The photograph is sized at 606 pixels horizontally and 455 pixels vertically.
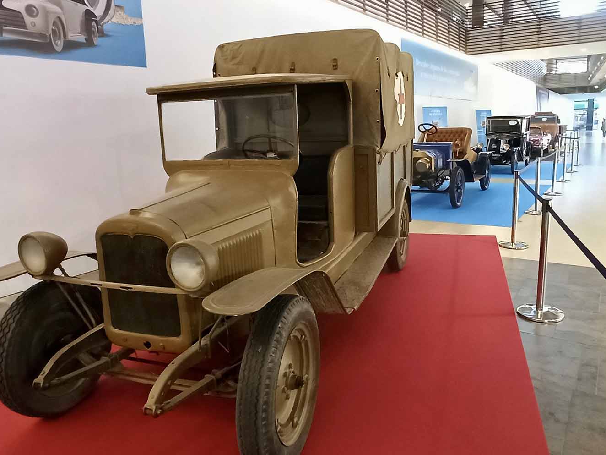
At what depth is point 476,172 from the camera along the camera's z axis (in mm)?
10262

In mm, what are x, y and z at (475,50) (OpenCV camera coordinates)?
(5957, -6109, 16259)

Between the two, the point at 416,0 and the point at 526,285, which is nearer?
the point at 526,285

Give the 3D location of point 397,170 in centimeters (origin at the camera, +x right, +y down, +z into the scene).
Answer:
(90, -55, 447)

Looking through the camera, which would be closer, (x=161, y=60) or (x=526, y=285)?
(x=526, y=285)

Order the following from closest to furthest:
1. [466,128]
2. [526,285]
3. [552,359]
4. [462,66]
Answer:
[552,359] < [526,285] < [466,128] < [462,66]

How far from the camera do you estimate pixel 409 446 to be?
2216mm

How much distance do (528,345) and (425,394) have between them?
1.11 metres

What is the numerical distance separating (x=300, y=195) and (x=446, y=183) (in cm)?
839

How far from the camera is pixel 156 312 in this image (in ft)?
7.06

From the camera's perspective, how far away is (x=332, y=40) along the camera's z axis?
11.4 ft

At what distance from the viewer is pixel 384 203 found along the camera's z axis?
3.85m

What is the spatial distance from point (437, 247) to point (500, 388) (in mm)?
3118

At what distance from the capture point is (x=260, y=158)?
288 cm

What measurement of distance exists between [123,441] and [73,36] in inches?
159

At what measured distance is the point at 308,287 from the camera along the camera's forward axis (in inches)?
102

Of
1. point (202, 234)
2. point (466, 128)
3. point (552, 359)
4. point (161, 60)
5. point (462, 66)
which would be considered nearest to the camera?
point (202, 234)

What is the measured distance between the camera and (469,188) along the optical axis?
36.3 ft

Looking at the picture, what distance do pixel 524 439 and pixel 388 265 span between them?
2.64 metres

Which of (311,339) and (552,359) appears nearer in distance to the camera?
(311,339)

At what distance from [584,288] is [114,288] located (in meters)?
4.15

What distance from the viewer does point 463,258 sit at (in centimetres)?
515

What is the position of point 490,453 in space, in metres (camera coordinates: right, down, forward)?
(0.86, 1.03, 2.15)
